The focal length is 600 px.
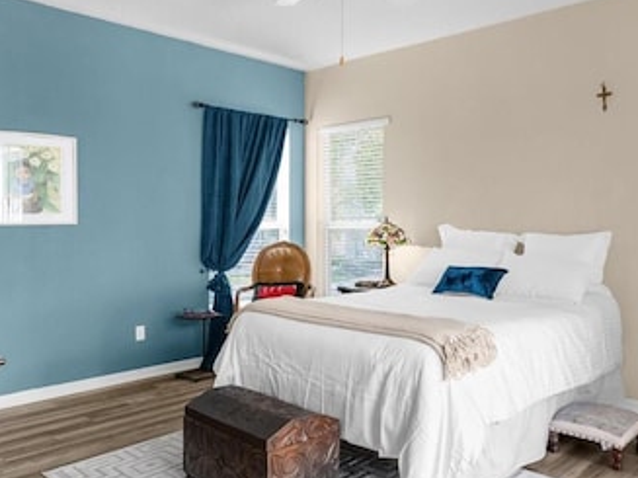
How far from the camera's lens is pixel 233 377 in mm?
3529

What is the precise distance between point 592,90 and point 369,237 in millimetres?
2136

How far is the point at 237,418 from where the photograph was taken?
2.81 metres

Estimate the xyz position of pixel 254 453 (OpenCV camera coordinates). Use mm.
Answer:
(-253, 895, 2621)

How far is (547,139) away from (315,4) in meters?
1.95

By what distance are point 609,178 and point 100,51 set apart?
3.85 metres

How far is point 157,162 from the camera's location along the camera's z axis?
513 centimetres

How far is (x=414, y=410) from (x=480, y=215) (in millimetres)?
2512

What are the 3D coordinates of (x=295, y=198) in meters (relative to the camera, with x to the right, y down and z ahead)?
(-0.21, -0.42, 6.21)

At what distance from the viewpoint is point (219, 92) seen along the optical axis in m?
5.52

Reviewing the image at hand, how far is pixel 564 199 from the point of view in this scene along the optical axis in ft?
13.7

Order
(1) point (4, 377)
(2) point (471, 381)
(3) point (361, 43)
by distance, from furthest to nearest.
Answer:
(3) point (361, 43), (1) point (4, 377), (2) point (471, 381)

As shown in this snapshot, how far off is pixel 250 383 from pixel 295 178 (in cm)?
311

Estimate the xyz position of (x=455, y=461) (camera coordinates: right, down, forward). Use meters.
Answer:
(0.60, 0.96, 2.59)

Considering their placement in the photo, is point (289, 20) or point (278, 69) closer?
point (289, 20)

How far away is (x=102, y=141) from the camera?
4829 millimetres

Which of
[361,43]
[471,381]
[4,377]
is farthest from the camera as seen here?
[361,43]

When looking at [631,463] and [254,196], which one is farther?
[254,196]

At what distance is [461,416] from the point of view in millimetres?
2589

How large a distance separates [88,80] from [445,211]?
2.93m

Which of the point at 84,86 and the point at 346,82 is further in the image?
the point at 346,82

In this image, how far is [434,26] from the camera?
4.69 m

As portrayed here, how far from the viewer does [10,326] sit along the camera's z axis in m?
4.43
